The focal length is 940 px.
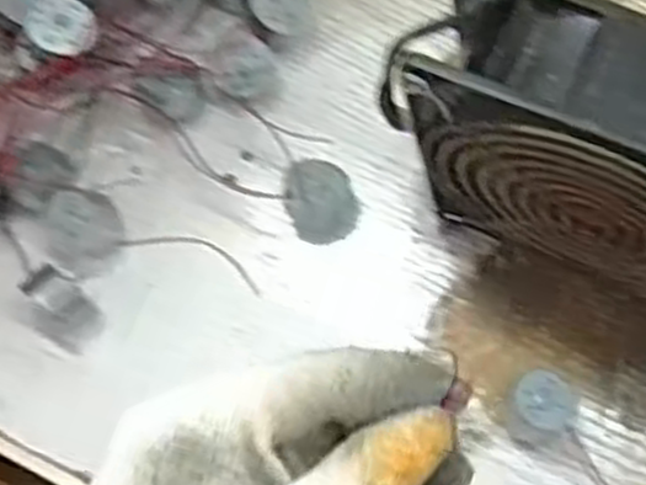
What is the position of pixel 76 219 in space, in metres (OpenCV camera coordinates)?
(-0.086, -0.008, 0.376)

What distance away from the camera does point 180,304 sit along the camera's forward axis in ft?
1.235

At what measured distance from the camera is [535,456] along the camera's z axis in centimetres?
33.2

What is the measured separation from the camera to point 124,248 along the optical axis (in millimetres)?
381

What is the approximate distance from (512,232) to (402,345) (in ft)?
0.202

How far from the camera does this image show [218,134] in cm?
39.3

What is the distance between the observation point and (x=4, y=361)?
14.90 inches

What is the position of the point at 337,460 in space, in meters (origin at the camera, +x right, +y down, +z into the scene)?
(0.005, 0.059, 0.258)

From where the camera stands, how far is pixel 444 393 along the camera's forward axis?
0.266 metres

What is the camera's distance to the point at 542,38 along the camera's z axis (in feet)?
0.863

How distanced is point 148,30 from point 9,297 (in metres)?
0.116

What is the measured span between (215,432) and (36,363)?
5.44 inches

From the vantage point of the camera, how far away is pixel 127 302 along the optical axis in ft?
1.244

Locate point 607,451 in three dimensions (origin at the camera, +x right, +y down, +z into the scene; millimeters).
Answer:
(103, 76, 328)

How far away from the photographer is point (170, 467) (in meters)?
0.253
